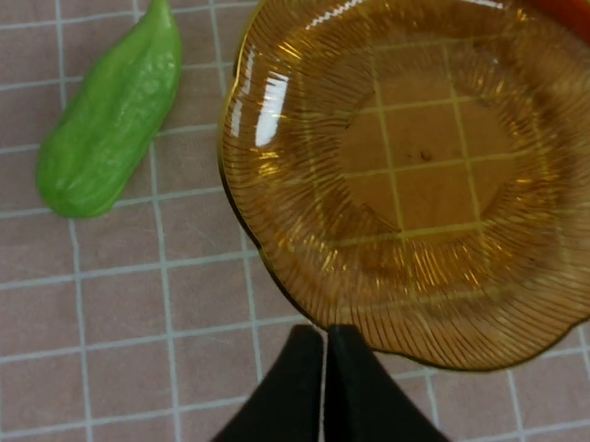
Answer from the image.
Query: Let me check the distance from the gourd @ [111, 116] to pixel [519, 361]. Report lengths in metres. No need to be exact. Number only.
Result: 0.25
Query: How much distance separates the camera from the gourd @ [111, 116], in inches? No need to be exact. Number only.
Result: 12
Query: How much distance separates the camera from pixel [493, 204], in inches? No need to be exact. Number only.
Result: 13
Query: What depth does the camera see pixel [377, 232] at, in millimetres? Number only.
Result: 323
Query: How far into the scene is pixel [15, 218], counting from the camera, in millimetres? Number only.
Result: 315
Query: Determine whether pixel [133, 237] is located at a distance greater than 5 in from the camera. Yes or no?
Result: Yes
